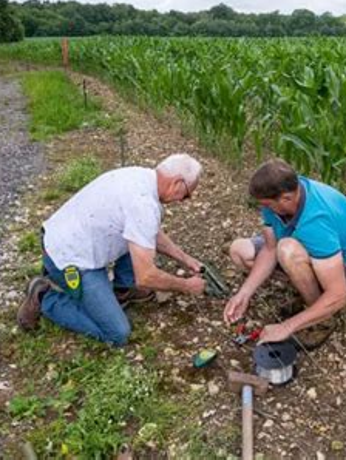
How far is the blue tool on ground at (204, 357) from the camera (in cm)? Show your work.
Edge pixels: (193, 366), (215, 350)
Actual size ≈ 14.6 cm
Size in the image = sqrt((215 - 193)^2 + (366 - 350)^2) = 27 px
Focal length ≈ 540 px
Depth = focal length * actual size / size in the image = 540 * 14.6 / 27 = 292.0 cm
